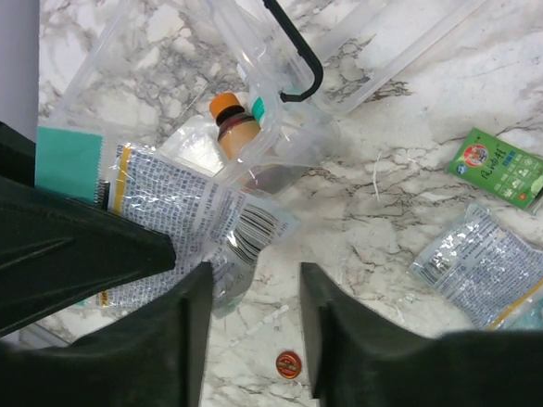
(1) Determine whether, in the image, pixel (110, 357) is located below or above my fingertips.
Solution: below
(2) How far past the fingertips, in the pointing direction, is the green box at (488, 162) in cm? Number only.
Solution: 10.3
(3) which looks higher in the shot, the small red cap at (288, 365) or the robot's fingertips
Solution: the robot's fingertips
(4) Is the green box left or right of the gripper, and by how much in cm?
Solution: 15.3 to the right
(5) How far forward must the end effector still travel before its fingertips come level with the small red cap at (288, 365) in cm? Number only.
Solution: 3.8
